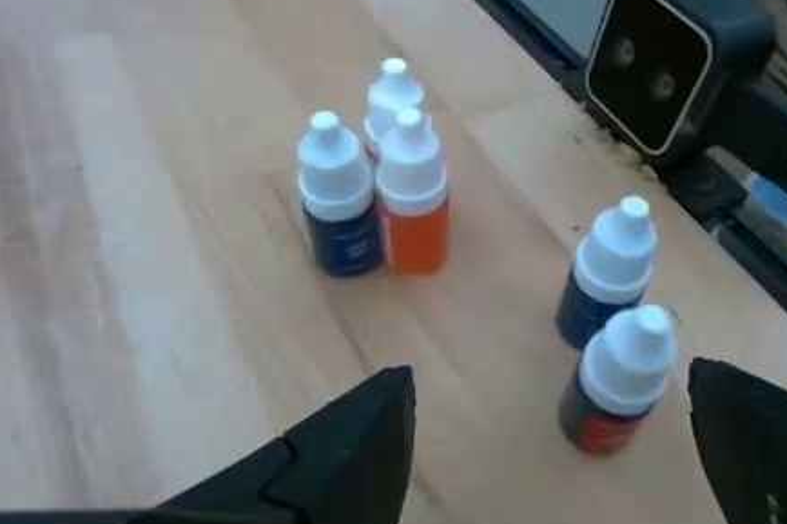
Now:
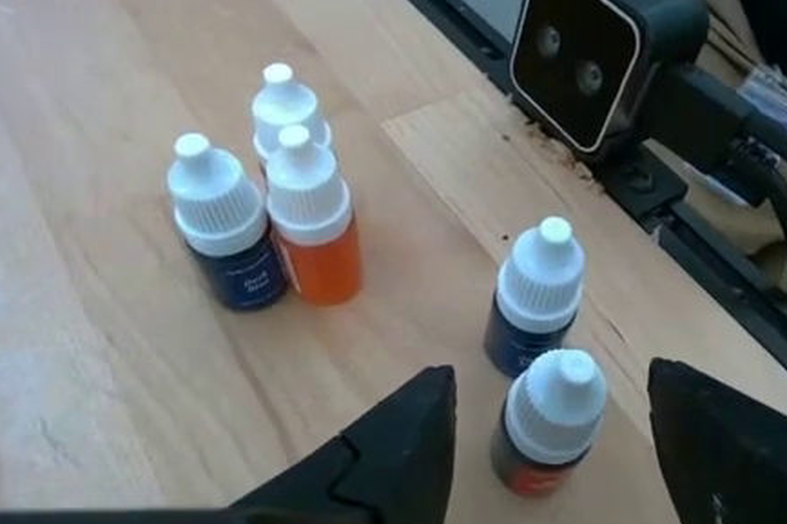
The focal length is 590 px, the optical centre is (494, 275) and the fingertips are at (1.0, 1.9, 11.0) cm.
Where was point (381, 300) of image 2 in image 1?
[463, 274]
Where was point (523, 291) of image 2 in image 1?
[600, 262]
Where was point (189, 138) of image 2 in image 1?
[321, 115]
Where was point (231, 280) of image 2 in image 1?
[336, 246]
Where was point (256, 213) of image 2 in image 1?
[366, 186]
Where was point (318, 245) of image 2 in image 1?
[416, 216]
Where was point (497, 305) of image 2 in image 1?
[574, 277]
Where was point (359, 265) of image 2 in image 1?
[446, 242]
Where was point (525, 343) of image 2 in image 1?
[596, 313]
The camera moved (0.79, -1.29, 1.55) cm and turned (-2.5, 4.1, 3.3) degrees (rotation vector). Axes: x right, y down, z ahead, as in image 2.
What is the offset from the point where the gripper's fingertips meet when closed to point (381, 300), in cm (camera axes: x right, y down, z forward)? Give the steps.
Match in image 1: (463, 274)
Lens distortion: small
Without the rotation = (463, 274) rotated by (2.5, -4.1, -3.3) degrees = (420, 251)
Shift in y = 251 - 300 = -49 px
Pixels from centre = 251 - 275 = -24 px
Depth = (focal length * move down - pixels from centre * move ahead) / shift = (590 * (-1.29) - (-24) * 1.55) / (-49) = (-761.1 - (-37.2)) / (-49) = -723.9 / (-49) = 14.8 cm
Right of the camera = (x - centre x) * depth / focal length = (381 - 494) * 14.8 / 590 = -2.8 cm
Down from the camera = (y - centre y) * depth / focal length = (300 - 275) * 14.8 / 590 = 0.6 cm
From the fingertips = (right, down, depth) - fingertips = (-2.8, 0.6, 14.8) - (1.0, 1.9, 11.0) = (-3.8, -1.3, 3.8) cm
Between the fingers? no
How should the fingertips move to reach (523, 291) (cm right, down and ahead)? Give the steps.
Match in image 1: (600, 262)
Lens distortion: small
Without the rotation = (600, 262) rotated by (2.5, -4.1, -3.3) degrees = (555, 232)
Shift in y = 232 - 291 = -59 px
Pixels from centre = 232 - 275 = -43 px
Depth = (focal length * move down - pixels from centre * move ahead) / shift = (590 * (-1.29) - (-43) * 1.55) / (-59) = (-761.1 - (-66.65)) / (-59) = -694.45 / (-59) = 11.8 cm
Right of the camera = (x - centre x) * depth / focal length = (523 - 494) * 11.8 / 590 = 0.6 cm
Down from the camera = (y - centre y) * depth / focal length = (291 - 275) * 11.8 / 590 = 0.3 cm
From the fingertips = (right, down, depth) - fingertips = (0.6, 0.3, 11.8) - (1.0, 1.9, 11.0) = (-0.4, -1.6, 0.8) cm
Between the fingers? maybe
